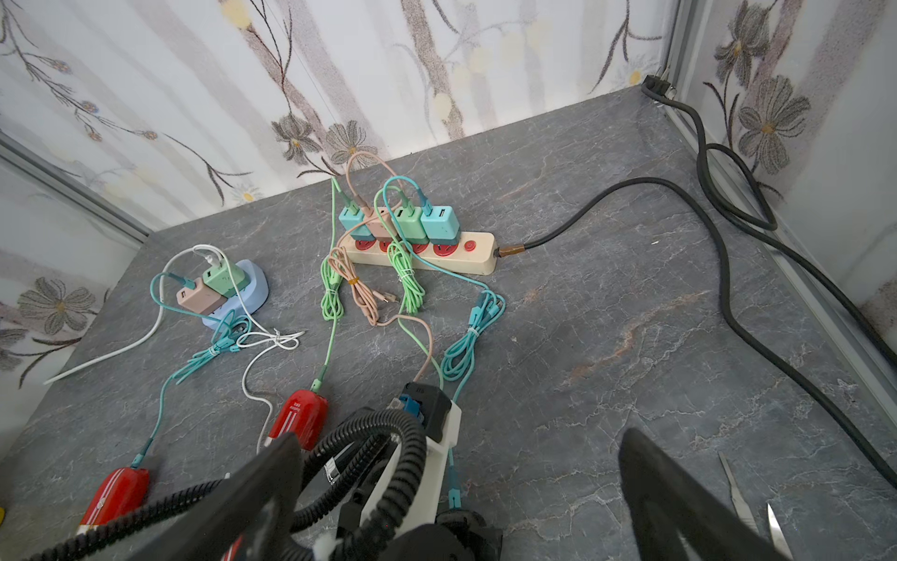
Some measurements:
From the hand's current position, the power strip near column 468, row 258 is to the right.
Depth-wise, along the approach, the power strip near column 468, row 258 lies in front of the fingers by 31.5 centimetres.
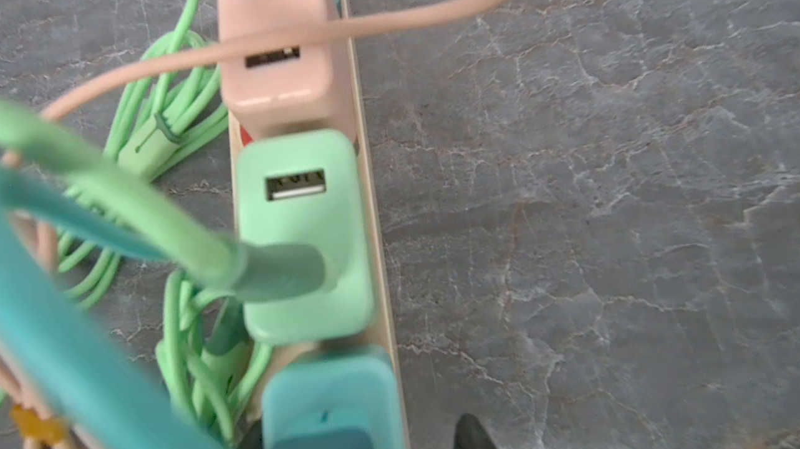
From the hand's current position, the green charger near column 275, row 189 is to the left.
Depth-wise, along the approach, the green charger near column 275, row 189 lies in front of the fingers by 1.1 centimetres.
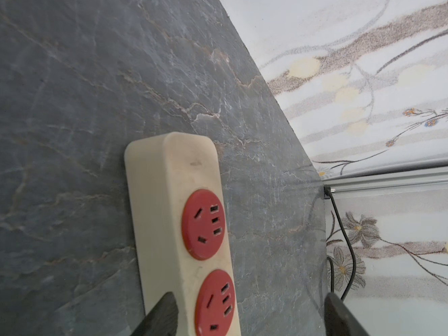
From the hand's current position, the beige power strip is to the left.
Depth-wise, along the approach, the beige power strip lies in front of the fingers by 3.9 centimetres.
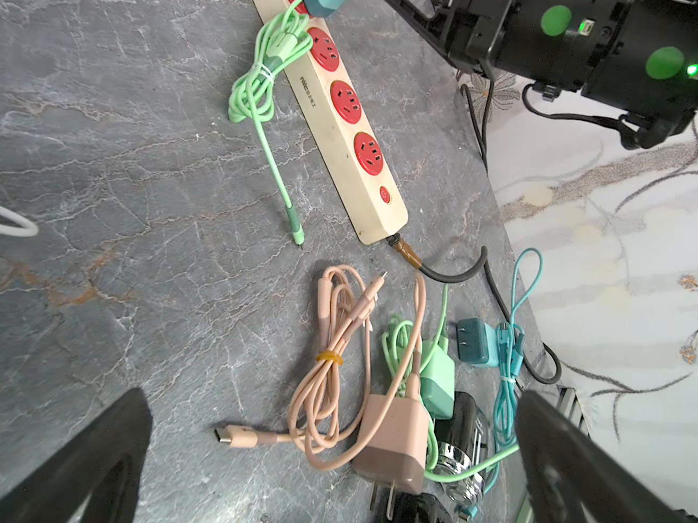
From the hand's current position, the beige power strip is to the left.
Depth-wise, along the approach, the beige power strip lies in front of the fingers by 22.8 centimetres.
